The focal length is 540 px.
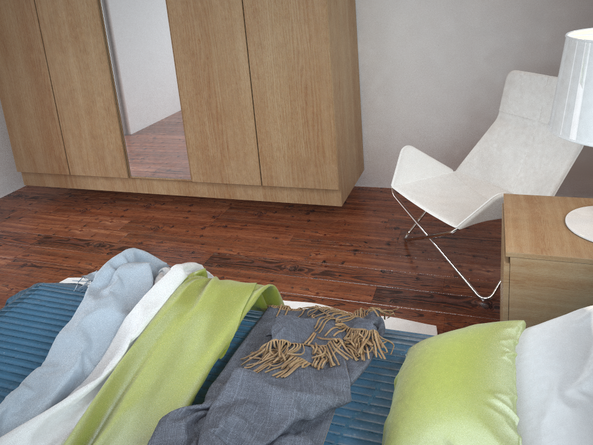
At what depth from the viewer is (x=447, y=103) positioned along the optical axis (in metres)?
3.05

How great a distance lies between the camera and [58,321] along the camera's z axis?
1.87 m

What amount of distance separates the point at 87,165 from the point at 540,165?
2.57 meters

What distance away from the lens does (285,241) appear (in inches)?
114

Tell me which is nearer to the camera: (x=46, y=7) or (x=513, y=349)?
(x=513, y=349)

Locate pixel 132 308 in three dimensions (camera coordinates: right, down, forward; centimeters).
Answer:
(-53, 27, 182)

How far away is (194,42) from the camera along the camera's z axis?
276 centimetres

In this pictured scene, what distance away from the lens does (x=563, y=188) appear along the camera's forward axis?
306 cm

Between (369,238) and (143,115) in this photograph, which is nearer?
(369,238)

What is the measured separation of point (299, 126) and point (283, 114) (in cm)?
10

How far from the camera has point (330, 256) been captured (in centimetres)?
271

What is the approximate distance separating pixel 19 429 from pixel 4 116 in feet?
9.97

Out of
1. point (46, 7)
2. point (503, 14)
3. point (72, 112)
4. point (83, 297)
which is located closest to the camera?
point (83, 297)

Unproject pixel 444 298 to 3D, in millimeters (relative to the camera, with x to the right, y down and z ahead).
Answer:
(611, 305, 2324)

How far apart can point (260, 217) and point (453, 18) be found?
1560 millimetres

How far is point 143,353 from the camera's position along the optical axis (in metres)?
1.56

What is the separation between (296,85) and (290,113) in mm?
155

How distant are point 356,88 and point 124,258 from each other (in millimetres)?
1712

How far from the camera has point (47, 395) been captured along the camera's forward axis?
1.48 m

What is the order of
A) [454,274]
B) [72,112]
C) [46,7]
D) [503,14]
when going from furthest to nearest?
1. [72,112]
2. [46,7]
3. [503,14]
4. [454,274]

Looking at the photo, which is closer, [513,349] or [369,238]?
[513,349]

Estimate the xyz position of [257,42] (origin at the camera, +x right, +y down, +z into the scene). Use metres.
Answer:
(-0.20, -0.91, 2.64)

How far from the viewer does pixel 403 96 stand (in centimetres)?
312
